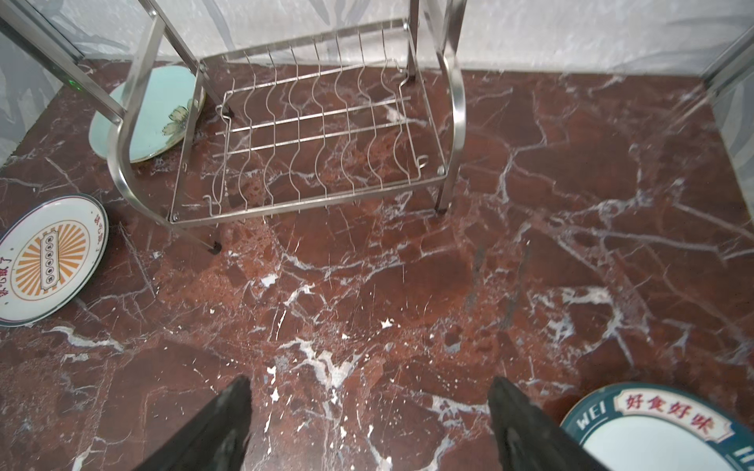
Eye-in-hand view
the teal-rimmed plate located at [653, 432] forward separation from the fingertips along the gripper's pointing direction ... 8 centimetres.
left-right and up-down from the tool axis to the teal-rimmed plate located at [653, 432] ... Right by 26 centimetres, down by 17 centimetres.
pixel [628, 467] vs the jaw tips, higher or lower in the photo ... Lower.
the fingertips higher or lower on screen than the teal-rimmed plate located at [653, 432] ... Higher.
